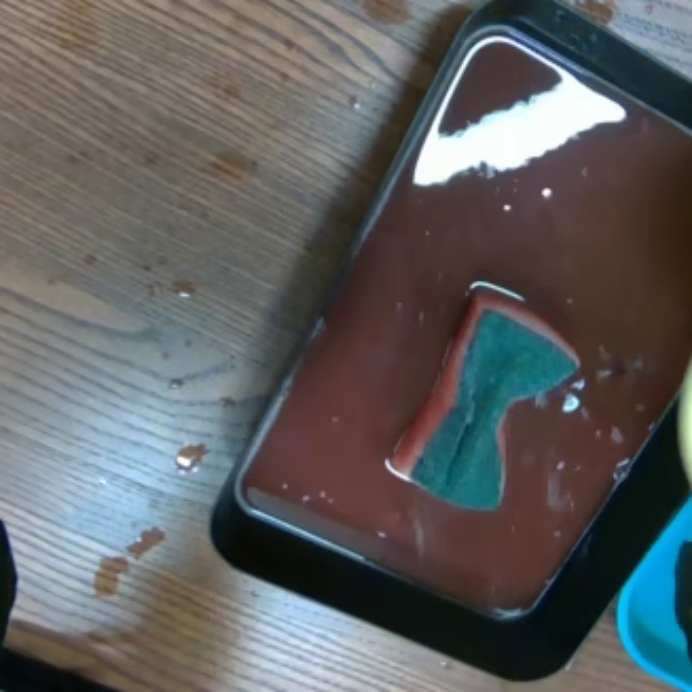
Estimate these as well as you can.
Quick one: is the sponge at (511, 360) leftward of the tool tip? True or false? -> False.
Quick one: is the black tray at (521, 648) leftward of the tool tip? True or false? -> False.
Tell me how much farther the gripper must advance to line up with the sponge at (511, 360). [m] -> 0.191 m.
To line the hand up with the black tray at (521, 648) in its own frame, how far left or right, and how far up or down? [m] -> Right by 0.089 m and down by 0.236 m.
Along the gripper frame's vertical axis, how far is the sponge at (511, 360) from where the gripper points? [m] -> Down by 0.079 m.
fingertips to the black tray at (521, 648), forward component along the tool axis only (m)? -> 0.169 m.
